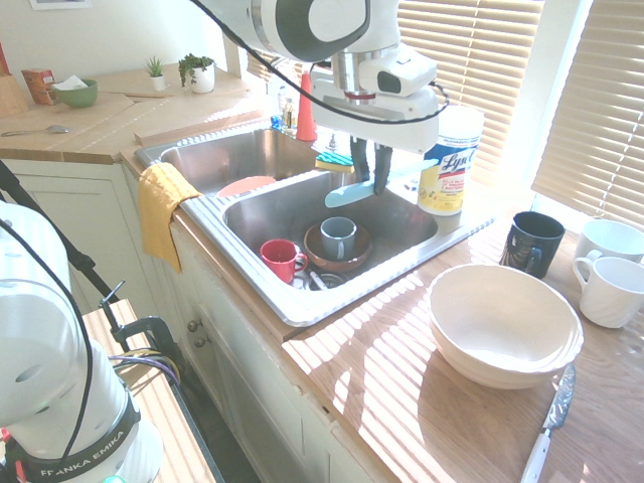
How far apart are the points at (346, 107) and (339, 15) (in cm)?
16.4
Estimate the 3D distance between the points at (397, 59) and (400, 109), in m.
0.056
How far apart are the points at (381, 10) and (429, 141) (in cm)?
15.6
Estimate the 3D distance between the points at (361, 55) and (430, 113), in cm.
10.5
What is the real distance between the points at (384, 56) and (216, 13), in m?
0.196
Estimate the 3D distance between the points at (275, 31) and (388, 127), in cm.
19.0
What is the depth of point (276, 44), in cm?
40.8
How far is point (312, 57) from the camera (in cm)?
40.8
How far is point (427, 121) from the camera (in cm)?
47.3
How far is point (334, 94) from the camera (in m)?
0.551
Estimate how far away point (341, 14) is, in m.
0.388
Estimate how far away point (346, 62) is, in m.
0.469
